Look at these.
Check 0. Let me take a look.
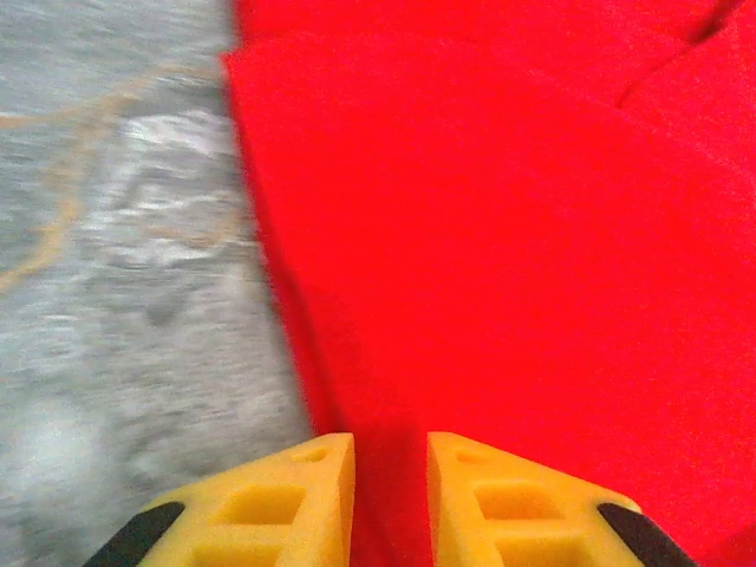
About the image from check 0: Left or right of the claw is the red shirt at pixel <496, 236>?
Right!

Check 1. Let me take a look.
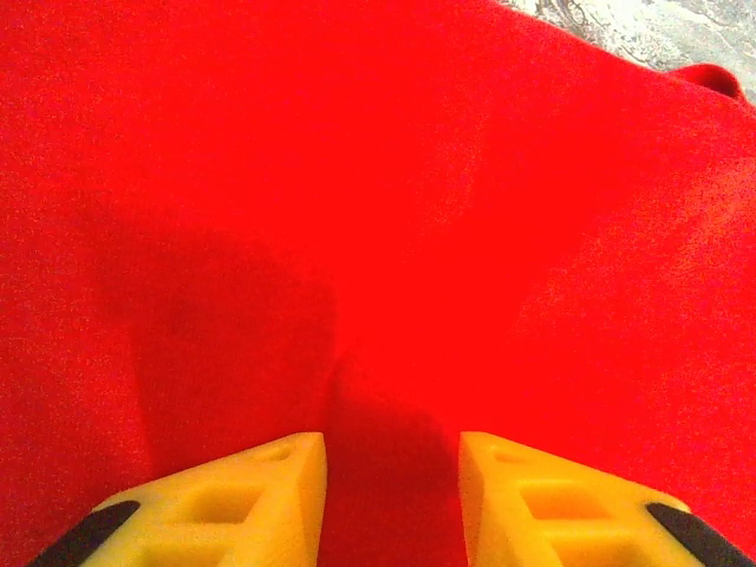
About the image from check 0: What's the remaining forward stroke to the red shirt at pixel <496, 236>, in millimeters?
40mm ahead.

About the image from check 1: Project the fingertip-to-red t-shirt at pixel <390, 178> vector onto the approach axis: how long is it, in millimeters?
42mm.

